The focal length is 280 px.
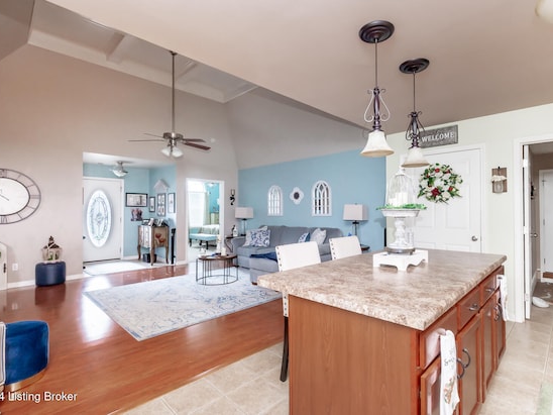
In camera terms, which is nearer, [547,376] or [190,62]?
[547,376]

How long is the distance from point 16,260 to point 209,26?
5532 millimetres

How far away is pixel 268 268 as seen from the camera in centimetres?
492

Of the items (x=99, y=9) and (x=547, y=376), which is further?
(x=547, y=376)

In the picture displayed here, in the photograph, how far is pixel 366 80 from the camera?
2.49m

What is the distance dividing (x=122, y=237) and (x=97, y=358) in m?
5.71

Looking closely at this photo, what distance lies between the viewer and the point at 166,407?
190cm

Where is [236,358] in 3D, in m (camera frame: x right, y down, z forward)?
(-0.35, 1.34, 2.51)

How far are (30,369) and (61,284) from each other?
141 inches

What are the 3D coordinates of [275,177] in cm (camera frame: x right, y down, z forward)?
(1, -79, 732)

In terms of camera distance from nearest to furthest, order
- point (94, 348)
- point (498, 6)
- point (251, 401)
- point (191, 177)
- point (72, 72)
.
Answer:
1. point (498, 6)
2. point (251, 401)
3. point (94, 348)
4. point (72, 72)
5. point (191, 177)

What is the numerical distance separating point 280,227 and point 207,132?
2978 millimetres

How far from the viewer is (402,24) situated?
5.75ft

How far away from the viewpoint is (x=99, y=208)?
740 centimetres

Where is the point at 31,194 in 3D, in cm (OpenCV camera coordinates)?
(-427, -23, 516)

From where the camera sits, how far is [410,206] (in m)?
1.72

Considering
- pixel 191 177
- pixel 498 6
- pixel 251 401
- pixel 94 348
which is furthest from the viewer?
pixel 191 177

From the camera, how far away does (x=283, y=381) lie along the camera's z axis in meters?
2.15

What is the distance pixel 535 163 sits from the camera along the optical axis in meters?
5.03

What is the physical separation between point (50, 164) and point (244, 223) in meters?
4.49

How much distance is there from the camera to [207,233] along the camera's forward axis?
9892 millimetres

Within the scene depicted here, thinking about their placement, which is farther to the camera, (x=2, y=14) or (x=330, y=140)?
(x=330, y=140)

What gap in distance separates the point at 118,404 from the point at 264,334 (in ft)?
4.62
